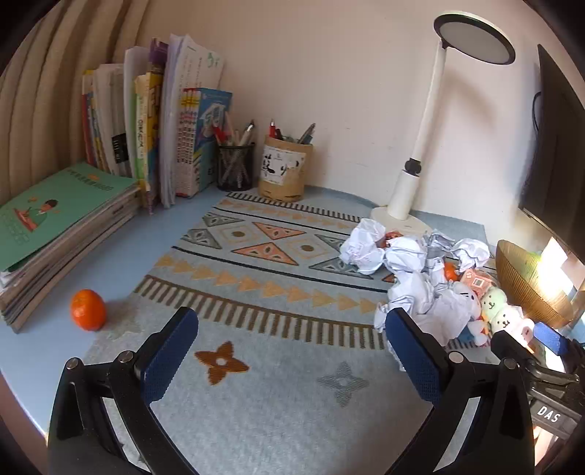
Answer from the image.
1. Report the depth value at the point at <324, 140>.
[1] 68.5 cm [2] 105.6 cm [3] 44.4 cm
[3]
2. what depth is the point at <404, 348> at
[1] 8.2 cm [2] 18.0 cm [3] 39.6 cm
[1]
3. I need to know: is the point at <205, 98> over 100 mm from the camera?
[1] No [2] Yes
[2]
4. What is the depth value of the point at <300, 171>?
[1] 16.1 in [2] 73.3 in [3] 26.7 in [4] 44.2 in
[1]
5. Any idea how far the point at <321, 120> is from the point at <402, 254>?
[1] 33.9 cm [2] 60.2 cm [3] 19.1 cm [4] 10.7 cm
[1]
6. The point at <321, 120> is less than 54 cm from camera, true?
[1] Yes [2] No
[1]
